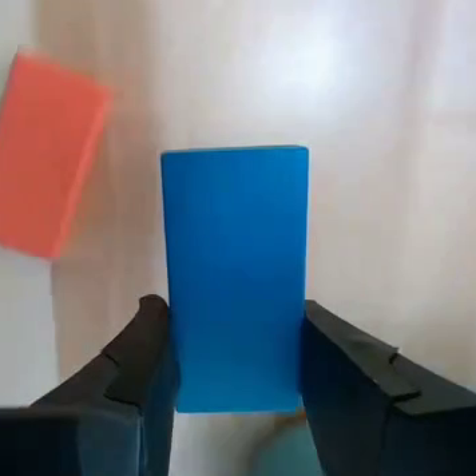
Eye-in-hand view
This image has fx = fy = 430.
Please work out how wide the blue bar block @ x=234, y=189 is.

2.7 centimeters.

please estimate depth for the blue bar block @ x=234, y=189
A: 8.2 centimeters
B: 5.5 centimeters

A

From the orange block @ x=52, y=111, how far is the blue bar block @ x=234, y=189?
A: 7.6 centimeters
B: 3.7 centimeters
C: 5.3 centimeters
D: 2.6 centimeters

A

